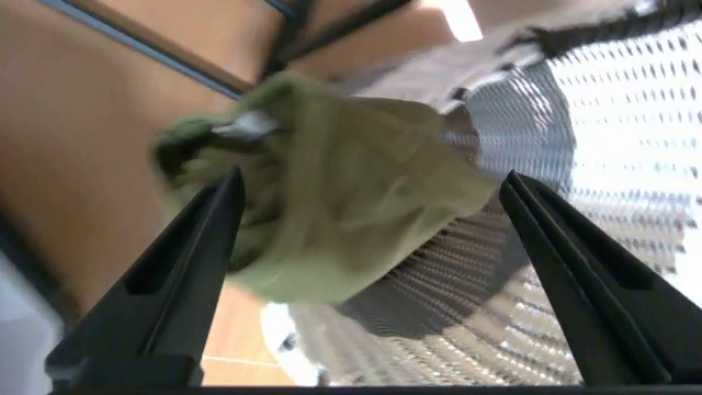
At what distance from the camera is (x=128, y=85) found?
0.459 m

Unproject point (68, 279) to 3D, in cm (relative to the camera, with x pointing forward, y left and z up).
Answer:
(47.9, 38.5, -10.8)

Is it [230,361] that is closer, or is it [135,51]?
[135,51]

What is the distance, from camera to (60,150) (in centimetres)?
44.1

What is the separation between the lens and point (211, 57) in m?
0.497

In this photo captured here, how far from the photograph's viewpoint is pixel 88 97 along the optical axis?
0.441m

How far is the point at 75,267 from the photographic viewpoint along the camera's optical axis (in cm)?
48.0

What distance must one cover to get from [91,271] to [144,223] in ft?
0.309

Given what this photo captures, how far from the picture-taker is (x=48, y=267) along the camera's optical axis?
1.511 feet

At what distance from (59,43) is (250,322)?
0.489 m

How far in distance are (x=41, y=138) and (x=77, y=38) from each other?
0.423 ft

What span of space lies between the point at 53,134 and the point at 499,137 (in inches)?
24.62

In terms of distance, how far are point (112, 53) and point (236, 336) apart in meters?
0.475

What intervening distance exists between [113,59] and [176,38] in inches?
3.20

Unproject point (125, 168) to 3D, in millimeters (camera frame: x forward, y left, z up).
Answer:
(480, 307, 43)

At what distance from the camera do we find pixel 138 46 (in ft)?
1.487

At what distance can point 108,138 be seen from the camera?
0.462m

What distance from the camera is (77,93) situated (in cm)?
43.5

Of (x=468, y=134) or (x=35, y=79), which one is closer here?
(x=35, y=79)

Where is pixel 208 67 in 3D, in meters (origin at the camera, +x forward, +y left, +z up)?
(0.499, 0.200, 0.186)
